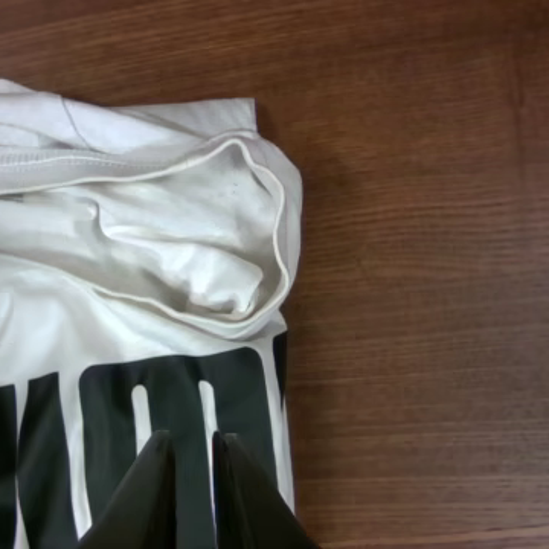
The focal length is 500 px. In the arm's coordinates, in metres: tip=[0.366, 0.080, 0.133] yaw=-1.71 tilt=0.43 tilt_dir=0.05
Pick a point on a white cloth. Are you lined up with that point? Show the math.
White cloth: at (89, 223)
Spot straight below the gripper: (228, 353)
Gap right in the picture ≈ -0.063 m
Gap up in the picture ≈ 0.056 m
Picture right, in the arm's axes = (cos(yaw), sin(yaw)) = (cos(-1.71), sin(-1.71)) = (-0.139, -0.990)
Picture up, in the arm's axes = (-sin(yaw), cos(yaw)) = (0.990, -0.139)
Move = gap right × picture right + gap up × picture up = -0.063 × (-0.139, -0.990) + 0.056 × (0.990, -0.139) = (0.064, 0.055) m
Goal = tip + move = (0.366, 0.080) + (0.064, 0.055) = (0.430, 0.135) m
Distance to move = √(0.064² + 0.055²) = 0.084 m
Lined up (within 0.02 m)? 0.084 ≥ 0.02, so no
